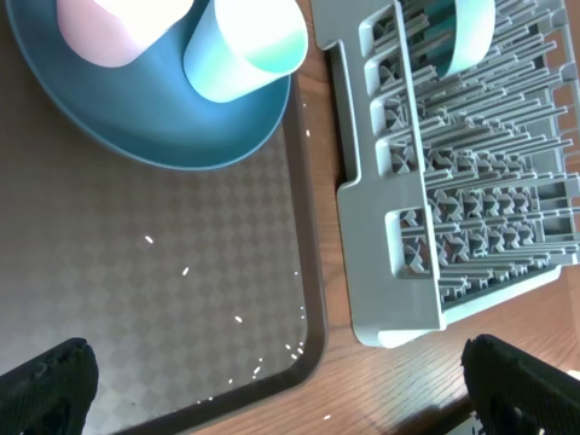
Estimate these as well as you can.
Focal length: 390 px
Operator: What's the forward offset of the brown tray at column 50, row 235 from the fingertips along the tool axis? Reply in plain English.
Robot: Along where the gripper points, the separation between its tips and the brown tray is 15.4 centimeters.
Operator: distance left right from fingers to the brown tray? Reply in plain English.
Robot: Taken left-right from the claw, the brown tray is located 14.8 centimeters left.
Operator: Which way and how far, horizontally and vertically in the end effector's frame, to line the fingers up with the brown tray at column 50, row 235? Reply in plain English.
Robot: Aligning the claw with the brown tray at column 50, row 235 in the end effector's frame takes 14.8 centimeters left and 5.0 centimeters down.
